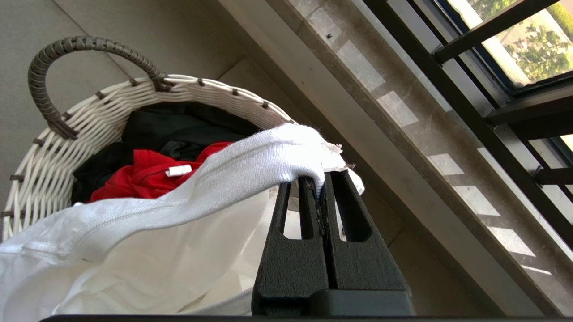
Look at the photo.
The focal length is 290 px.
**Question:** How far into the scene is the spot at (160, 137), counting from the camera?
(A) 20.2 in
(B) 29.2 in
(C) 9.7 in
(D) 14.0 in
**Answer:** D

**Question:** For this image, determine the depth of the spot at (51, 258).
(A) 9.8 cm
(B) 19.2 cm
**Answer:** B

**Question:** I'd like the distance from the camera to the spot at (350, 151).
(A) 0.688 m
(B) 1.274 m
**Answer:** A

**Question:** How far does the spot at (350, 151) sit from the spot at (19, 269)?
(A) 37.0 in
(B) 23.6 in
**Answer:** B

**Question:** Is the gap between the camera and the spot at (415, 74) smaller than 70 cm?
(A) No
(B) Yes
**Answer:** B

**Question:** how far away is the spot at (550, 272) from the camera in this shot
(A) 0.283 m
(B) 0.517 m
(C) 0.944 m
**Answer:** B

